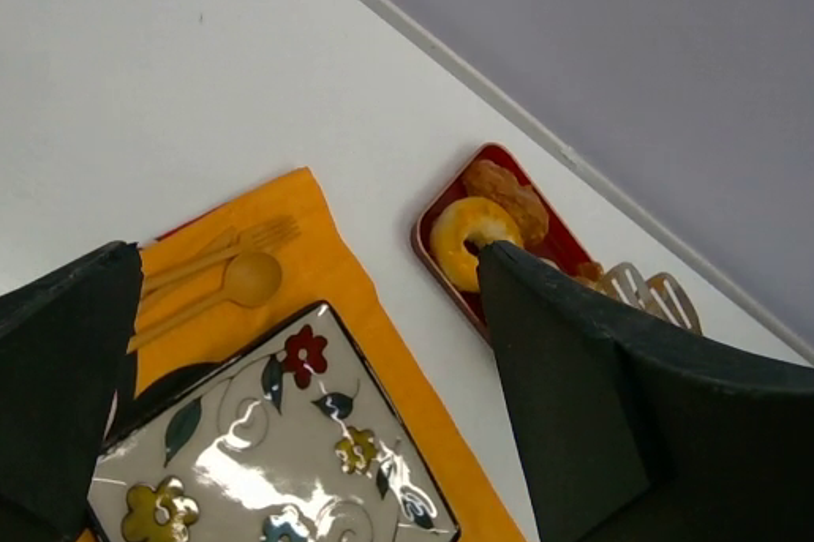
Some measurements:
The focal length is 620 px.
The gap from the gripper tips to the plate at 285,454 is around 32.4 cm.
